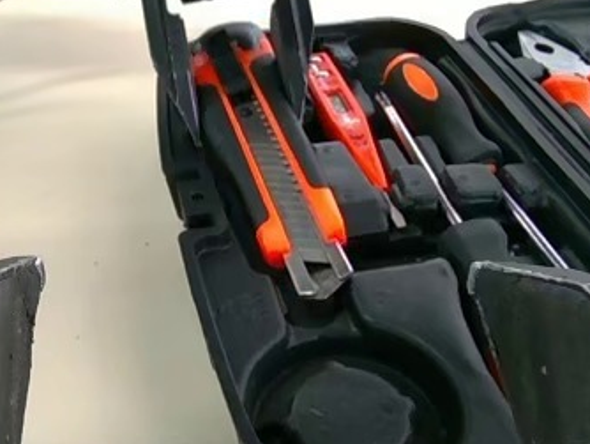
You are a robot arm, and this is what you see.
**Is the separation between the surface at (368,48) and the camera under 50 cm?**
Yes

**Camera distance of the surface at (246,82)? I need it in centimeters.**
28.0

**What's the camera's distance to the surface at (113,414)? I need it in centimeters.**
20.6

